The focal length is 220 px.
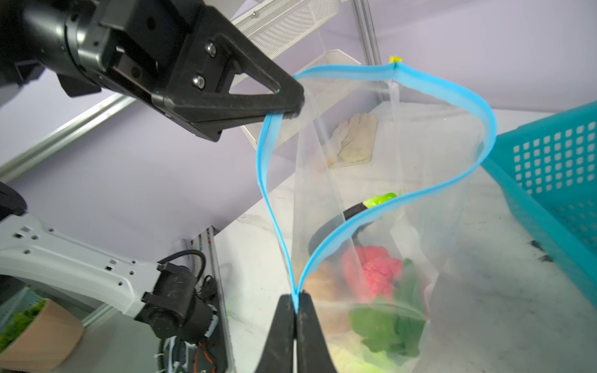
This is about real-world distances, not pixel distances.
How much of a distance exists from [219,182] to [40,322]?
1.657ft

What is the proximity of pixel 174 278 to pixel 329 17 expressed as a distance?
1.943 feet

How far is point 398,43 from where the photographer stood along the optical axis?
62.4 centimetres

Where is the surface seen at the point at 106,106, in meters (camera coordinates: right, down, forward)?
(-0.431, -0.169, 0.466)

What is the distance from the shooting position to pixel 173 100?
0.12 m

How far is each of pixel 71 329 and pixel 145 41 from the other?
2.616 feet

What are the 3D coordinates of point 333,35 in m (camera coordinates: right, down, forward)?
(0.104, -0.428, 0.644)

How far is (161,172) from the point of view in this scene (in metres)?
0.58

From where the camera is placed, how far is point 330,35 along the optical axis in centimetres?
63.9

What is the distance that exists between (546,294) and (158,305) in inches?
19.68

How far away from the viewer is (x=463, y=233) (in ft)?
1.11

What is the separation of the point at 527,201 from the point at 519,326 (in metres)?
0.13

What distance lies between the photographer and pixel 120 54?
109 millimetres

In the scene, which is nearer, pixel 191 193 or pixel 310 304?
pixel 310 304

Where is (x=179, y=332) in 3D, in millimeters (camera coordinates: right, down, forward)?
(-201, 230, 363)

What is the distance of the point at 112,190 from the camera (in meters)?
0.55

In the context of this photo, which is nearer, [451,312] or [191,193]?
[451,312]

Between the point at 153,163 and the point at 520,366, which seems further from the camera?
the point at 153,163

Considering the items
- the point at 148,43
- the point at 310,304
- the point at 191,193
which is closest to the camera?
the point at 310,304

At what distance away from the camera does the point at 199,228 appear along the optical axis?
0.68 meters

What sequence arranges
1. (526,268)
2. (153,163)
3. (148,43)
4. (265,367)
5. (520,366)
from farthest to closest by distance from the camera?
(153,163) > (526,268) > (520,366) > (148,43) > (265,367)

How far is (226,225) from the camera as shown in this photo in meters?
0.72

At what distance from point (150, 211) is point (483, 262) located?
2.418 feet
